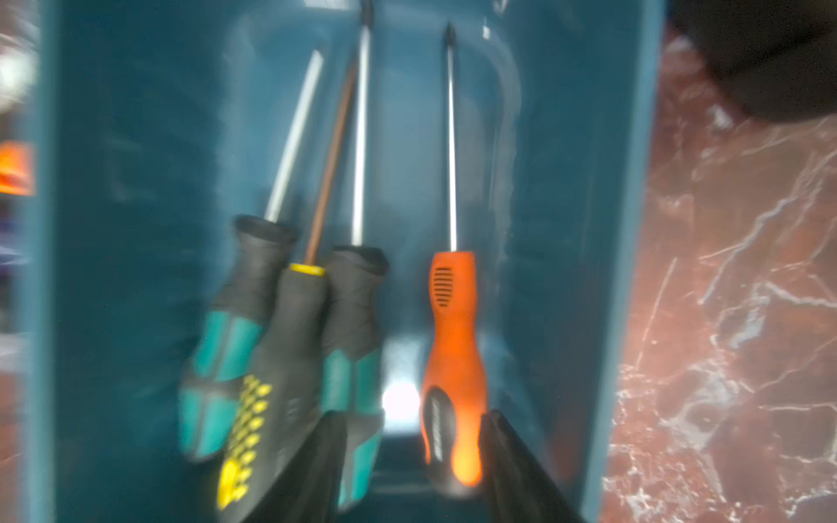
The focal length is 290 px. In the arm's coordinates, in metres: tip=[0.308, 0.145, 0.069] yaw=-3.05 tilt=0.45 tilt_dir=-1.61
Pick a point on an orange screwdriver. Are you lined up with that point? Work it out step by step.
Orange screwdriver: pixel (454, 325)
Spot straight below the gripper: (407, 363)
Offset right in the picture ≈ 0.019 m
Offset up in the picture ≈ 0.022 m
Picture right, in the arm's axes = (cos(yaw), sin(yaw)) = (cos(-3.05), sin(-3.05)) = (-0.996, -0.091)
Picture up, in the arm's axes = (-sin(yaw), cos(yaw)) = (0.091, -0.996)
Move = offset right × picture right + offset up × picture up = 0.019 × (-0.996, -0.091) + 0.022 × (0.091, -0.996) = (-0.017, -0.024) m
Target = tip + move = (0.308, 0.145) + (-0.017, -0.024) = (0.291, 0.121) m
Distance to move = √((-0.017)² + (-0.024)²) = 0.029 m
Lined up (within 0.02 m)? 0.029 ≥ 0.02, so no
